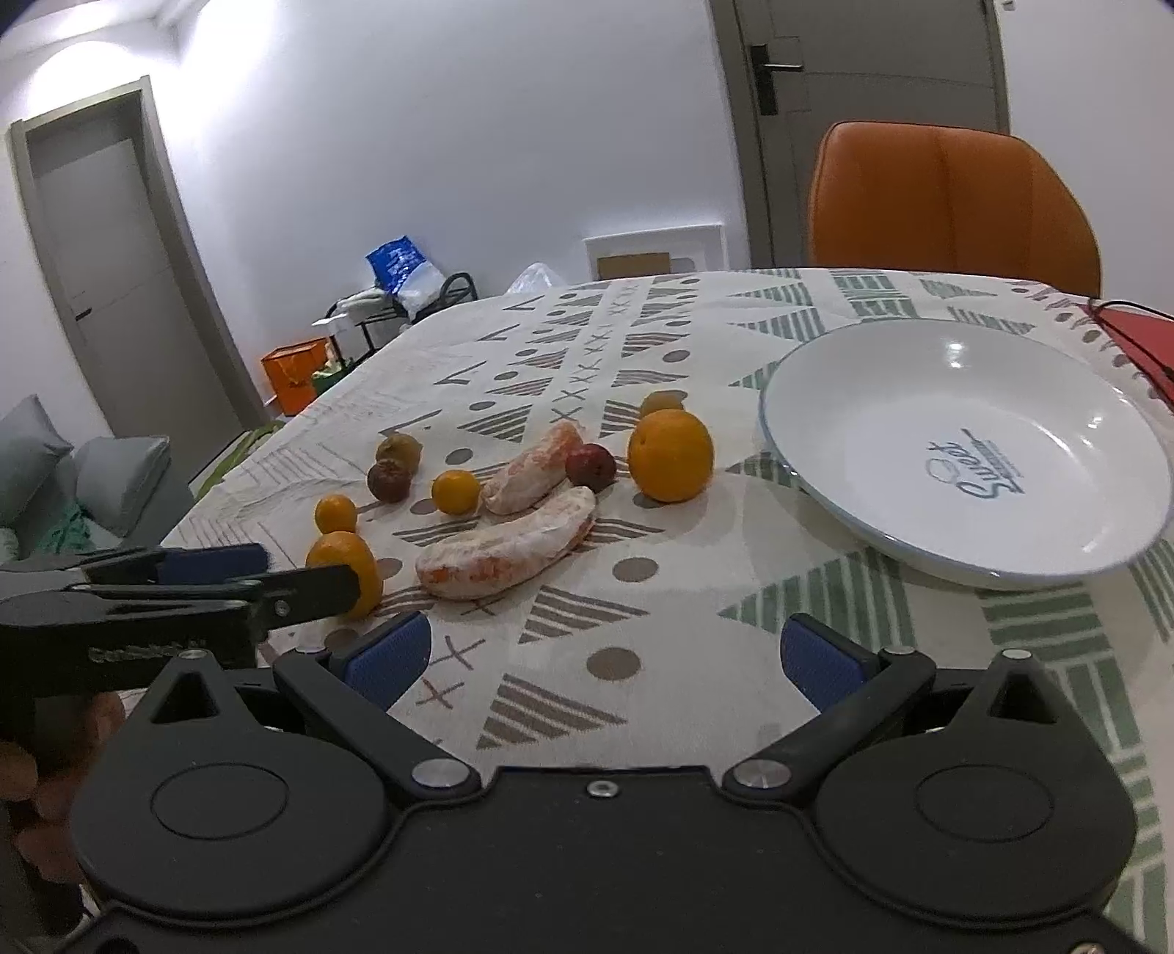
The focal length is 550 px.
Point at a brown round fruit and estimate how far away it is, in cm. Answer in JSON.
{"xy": [588, 465], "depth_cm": 26.6}
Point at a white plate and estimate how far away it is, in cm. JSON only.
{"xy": [972, 452], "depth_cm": 23.0}
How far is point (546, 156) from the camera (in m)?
1.573
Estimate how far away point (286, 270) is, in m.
2.081
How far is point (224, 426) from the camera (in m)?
2.359
